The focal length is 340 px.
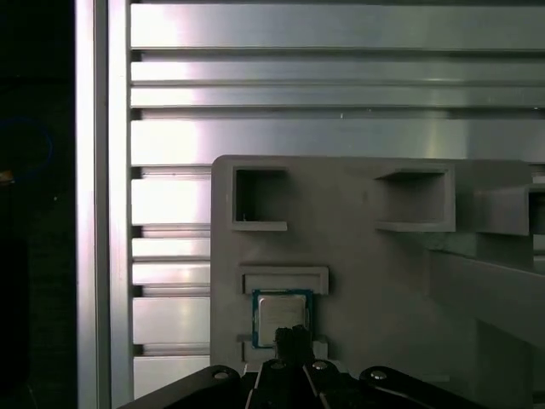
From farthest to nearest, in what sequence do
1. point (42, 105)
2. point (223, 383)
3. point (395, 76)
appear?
point (42, 105), point (395, 76), point (223, 383)

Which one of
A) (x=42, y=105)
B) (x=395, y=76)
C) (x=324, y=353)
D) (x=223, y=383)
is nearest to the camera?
(x=223, y=383)

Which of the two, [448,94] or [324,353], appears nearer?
[324,353]

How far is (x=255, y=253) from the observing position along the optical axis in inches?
8.73

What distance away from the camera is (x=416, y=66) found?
0.764ft

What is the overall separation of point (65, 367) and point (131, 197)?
3.754ft

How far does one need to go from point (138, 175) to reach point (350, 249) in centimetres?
15.2

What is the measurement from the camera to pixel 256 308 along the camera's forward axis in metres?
0.208

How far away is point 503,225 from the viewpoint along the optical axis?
0.660 feet

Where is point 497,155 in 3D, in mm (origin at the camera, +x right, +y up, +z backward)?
(157, 37, -233)

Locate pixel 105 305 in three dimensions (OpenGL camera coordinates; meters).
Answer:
(-0.113, -0.065, -0.225)

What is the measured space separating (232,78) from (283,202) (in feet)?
0.301

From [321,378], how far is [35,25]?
1.363 meters

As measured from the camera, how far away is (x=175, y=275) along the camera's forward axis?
227 mm

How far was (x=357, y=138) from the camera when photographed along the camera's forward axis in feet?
0.753

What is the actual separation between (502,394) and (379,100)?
0.216 meters

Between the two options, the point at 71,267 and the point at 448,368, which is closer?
the point at 448,368

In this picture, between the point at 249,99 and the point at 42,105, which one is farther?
the point at 42,105

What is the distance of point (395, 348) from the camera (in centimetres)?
22.3

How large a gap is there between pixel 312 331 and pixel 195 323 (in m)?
0.078

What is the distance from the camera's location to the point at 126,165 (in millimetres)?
227

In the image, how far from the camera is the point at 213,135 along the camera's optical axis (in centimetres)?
22.8

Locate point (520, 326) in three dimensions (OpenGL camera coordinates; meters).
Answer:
(0.106, -0.051, -0.143)
